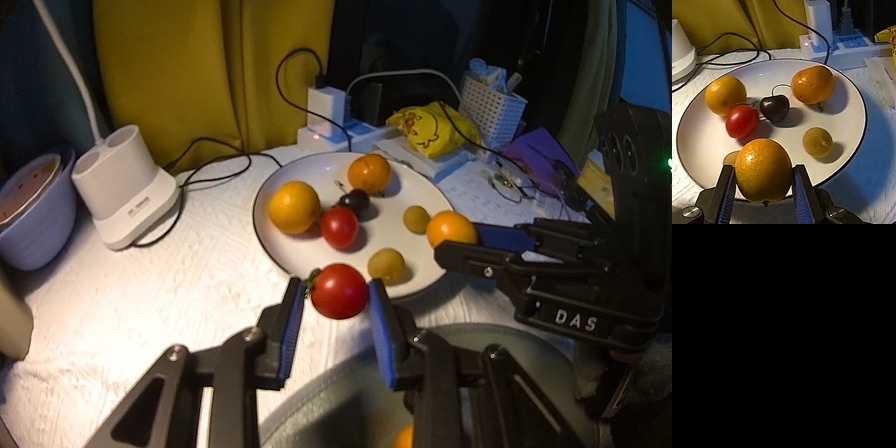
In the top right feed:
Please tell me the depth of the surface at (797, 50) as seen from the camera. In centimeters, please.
About 33.7 cm.

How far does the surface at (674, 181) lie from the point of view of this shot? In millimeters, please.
About 185 mm.

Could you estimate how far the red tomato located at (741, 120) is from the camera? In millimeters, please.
About 195 mm.

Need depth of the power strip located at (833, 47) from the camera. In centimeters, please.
About 27.3 cm.

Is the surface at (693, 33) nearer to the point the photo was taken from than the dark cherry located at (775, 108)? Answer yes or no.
No.

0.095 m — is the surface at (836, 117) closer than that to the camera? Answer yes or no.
No.

